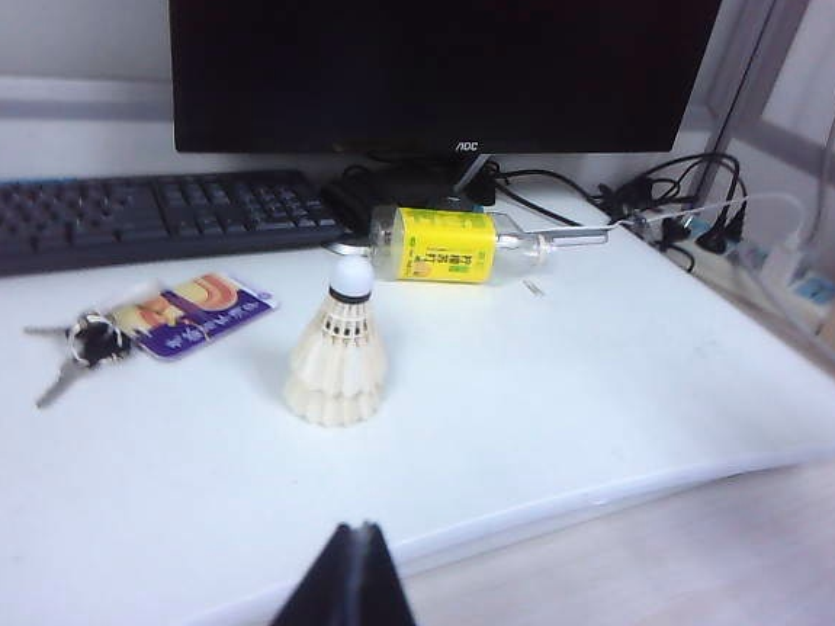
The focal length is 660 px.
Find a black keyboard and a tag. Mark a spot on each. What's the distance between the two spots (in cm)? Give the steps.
Black keyboard: at (18, 227), depth ≈ 51.5 cm
Tag: at (189, 314), depth ≈ 48.9 cm
Difference across the image ≈ 15.7 cm
Depth difference = 51.5 − 48.9 = 2.6 cm
Straight-line distance = √(difference across the image² + depth difference²) = √(15.7² + 2.6²) = 15.9 cm
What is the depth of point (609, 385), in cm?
51.2
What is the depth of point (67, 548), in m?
0.33
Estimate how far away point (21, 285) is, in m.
0.49
